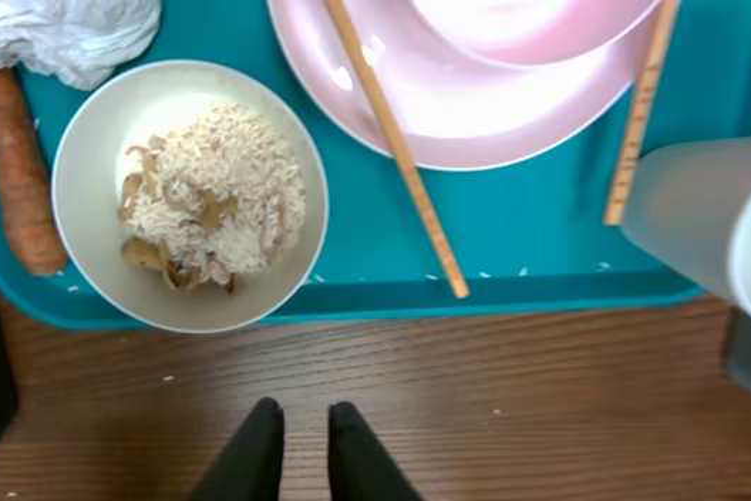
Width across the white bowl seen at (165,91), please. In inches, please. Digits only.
4.7

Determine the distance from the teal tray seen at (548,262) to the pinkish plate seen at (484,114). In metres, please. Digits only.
0.094

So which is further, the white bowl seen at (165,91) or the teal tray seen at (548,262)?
teal tray

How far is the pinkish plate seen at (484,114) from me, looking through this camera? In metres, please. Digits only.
0.230

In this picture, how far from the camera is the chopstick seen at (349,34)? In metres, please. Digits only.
0.198

